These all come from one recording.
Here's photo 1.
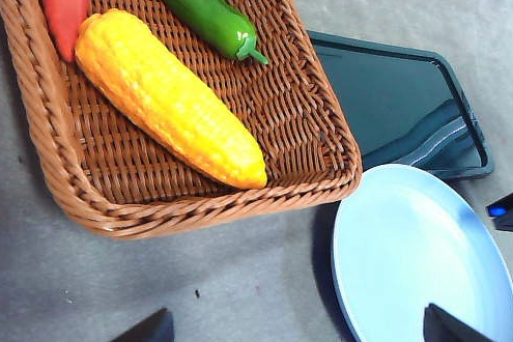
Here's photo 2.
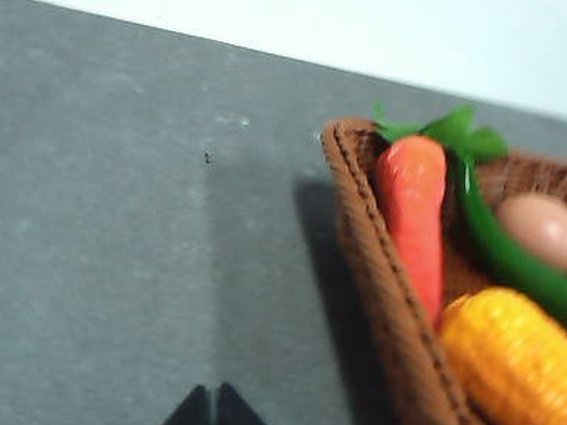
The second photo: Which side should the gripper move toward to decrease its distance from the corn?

right

